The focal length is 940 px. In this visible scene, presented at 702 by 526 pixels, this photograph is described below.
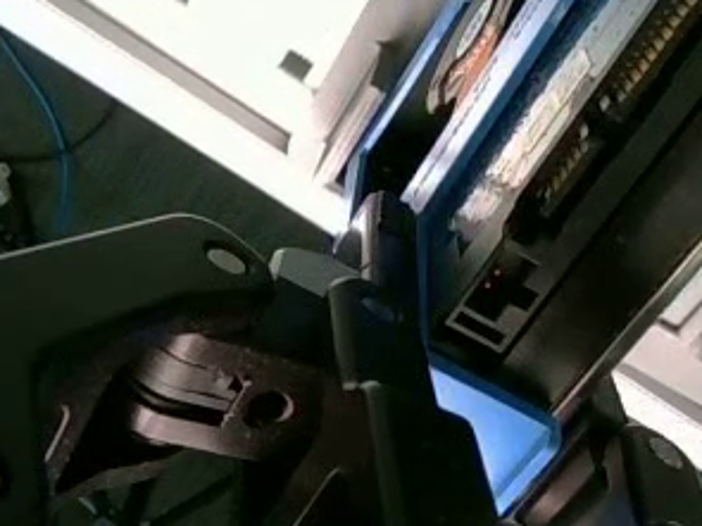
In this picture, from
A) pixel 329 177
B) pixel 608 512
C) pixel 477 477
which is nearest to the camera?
pixel 477 477

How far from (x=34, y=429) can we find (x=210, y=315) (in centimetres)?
3.2

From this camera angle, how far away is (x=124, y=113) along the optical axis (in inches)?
44.97

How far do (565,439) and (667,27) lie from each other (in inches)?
2.31

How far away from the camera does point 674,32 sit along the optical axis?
0.369 ft

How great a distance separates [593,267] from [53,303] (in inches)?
2.76

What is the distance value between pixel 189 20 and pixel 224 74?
0.018 meters

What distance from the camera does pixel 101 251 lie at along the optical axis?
0.101 meters

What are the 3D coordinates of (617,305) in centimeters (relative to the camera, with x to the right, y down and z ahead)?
(3.6, 0.6, 12.6)

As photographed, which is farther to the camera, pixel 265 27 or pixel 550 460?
pixel 265 27

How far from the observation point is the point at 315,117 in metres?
0.278

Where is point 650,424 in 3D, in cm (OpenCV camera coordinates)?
(10.4, 5.6, 32.3)

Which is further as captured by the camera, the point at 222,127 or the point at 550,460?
the point at 222,127

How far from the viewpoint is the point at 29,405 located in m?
0.077

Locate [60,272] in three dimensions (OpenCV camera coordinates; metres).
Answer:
(-0.029, 0.001, 0.095)

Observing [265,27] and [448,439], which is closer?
[448,439]

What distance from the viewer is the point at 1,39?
111.2 centimetres

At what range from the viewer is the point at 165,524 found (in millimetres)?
1318

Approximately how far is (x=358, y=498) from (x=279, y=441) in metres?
0.030

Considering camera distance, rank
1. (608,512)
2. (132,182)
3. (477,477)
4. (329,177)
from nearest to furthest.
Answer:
(477,477)
(608,512)
(329,177)
(132,182)

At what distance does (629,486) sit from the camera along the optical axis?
0.392ft

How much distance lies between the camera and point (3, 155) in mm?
1174
